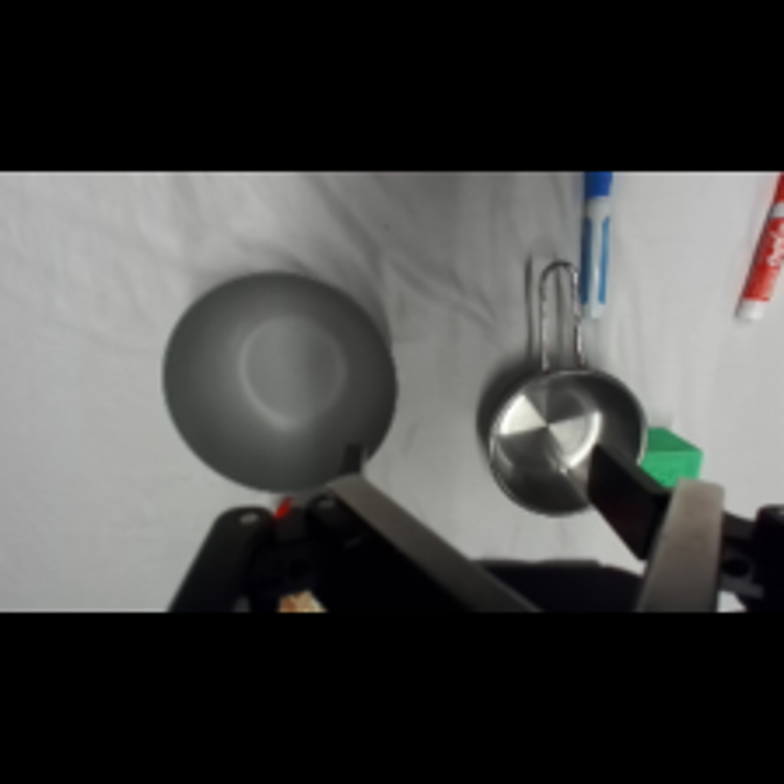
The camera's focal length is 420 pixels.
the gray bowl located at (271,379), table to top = 1.8 inches
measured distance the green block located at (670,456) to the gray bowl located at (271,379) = 14.0 inches
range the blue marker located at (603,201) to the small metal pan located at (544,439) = 8.2 inches
